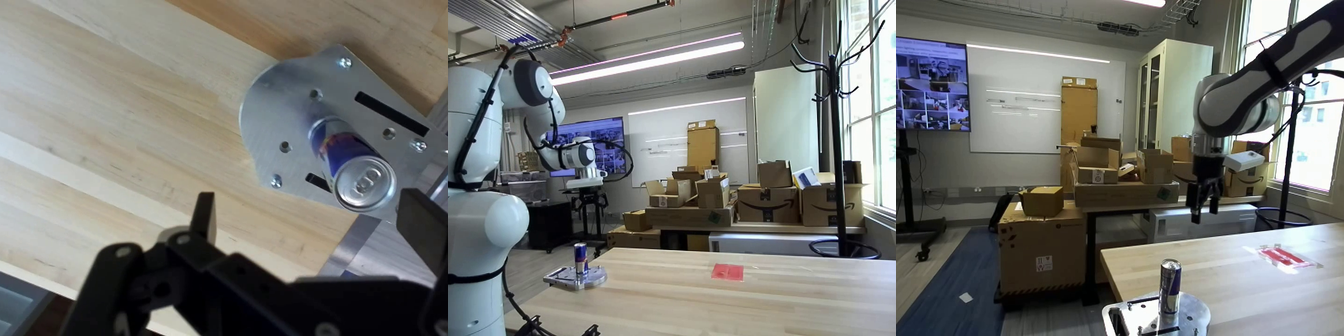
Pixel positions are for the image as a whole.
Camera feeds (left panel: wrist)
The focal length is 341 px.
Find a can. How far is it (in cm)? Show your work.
Pixel: (353, 160)
Opposite edges: (326, 179), (372, 148)
Apparent size = √((372 − 326)² + (179 − 148)²) = 55 px
Physical size ≈ 4.8 cm
Distance = focal length × physical size / apparent size = 341 × 4.8 / 55 = 29.8 cm
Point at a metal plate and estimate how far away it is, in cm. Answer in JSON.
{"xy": [272, 112], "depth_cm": 39.9}
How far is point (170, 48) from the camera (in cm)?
39.7
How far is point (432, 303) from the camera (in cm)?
7.6
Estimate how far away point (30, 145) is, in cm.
44.6
